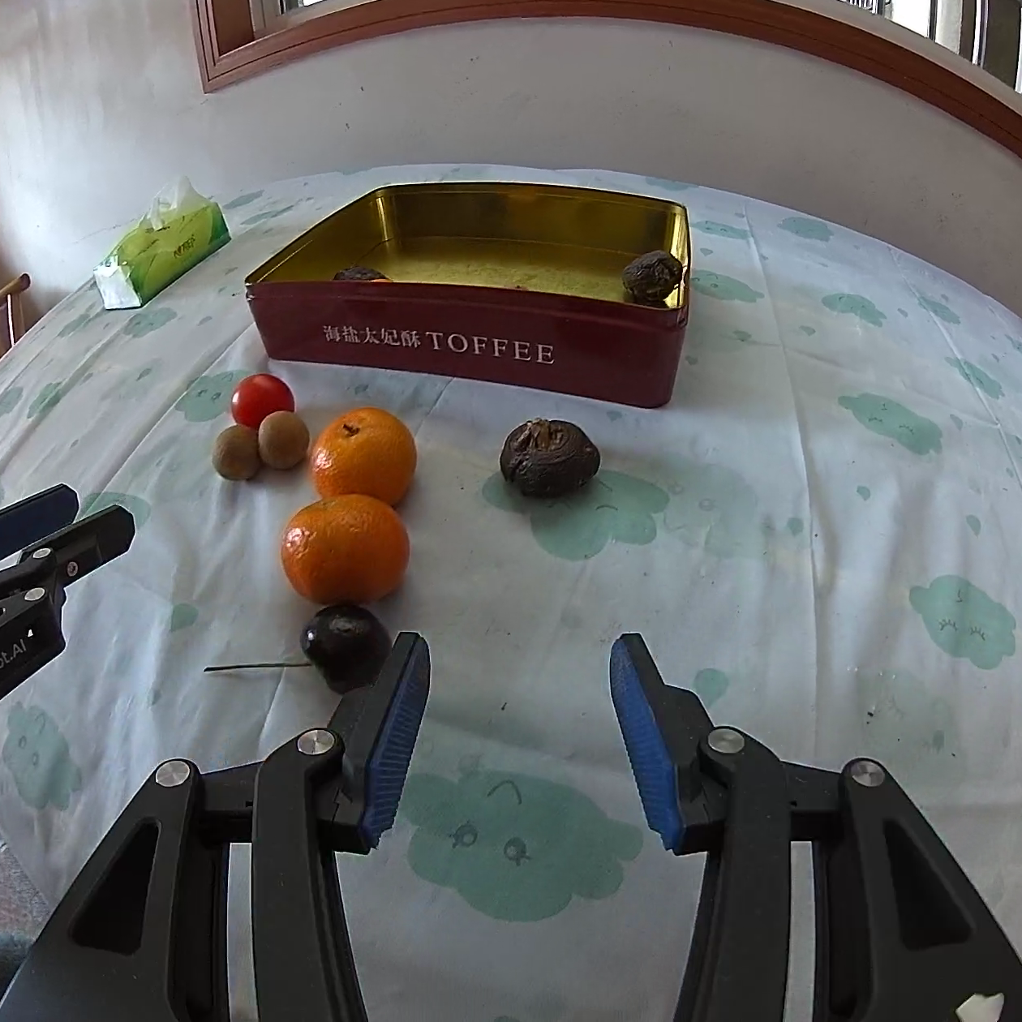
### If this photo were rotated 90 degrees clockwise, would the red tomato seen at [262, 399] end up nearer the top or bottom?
top

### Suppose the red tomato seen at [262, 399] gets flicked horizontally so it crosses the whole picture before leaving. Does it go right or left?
right

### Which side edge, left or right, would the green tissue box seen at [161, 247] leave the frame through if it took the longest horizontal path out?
right

